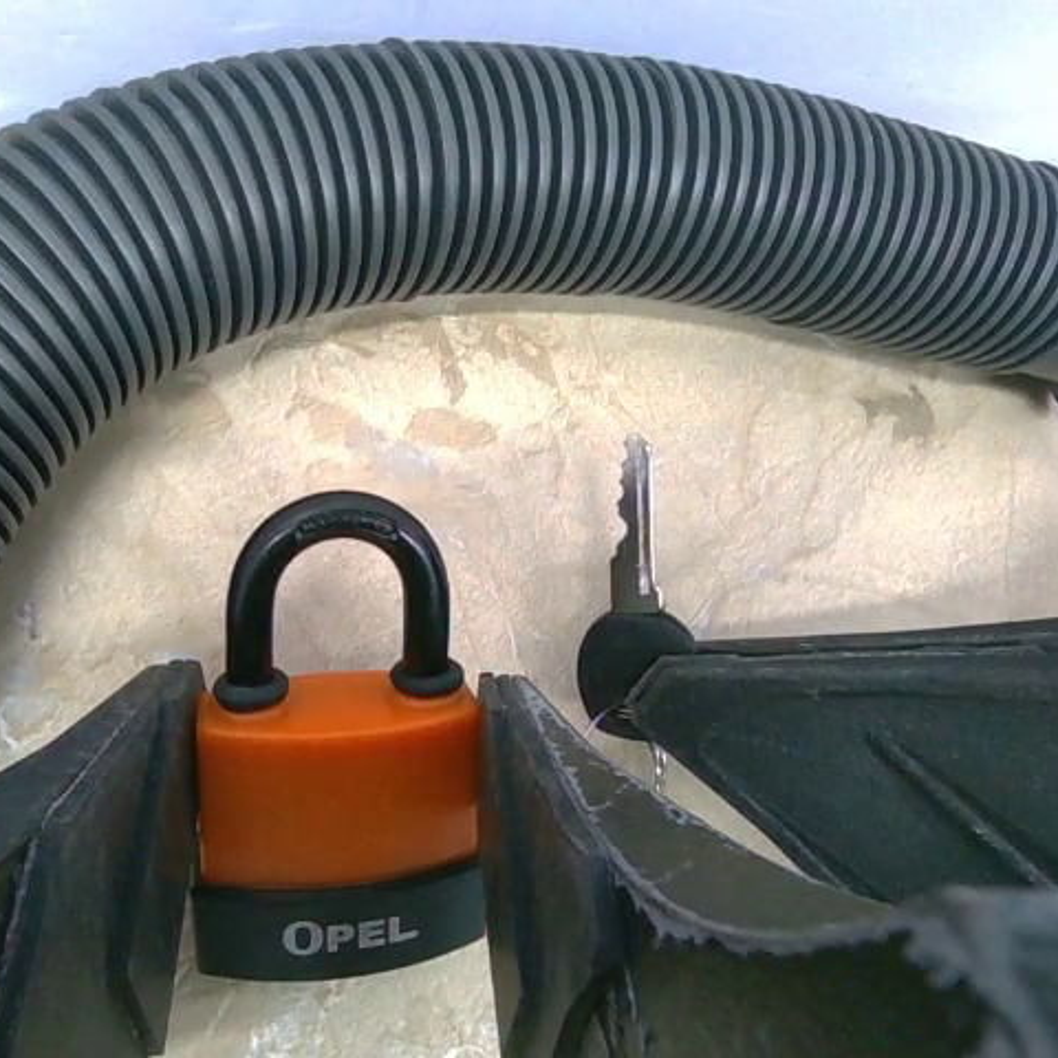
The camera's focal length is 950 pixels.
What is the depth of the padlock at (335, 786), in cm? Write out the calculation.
True size ~ 6.7 cm
Endpoints: (329, 494), (339, 977)
Apparent size = sqrt((339 - 329)**2 + (977 - 494)**2) = 483 px
Distance from the camera = focal length * true size / apparent size = 950 * 6.7 / 483 = 13.2 cm
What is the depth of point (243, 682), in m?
0.13
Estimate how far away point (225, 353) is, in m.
0.19
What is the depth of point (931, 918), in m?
0.03
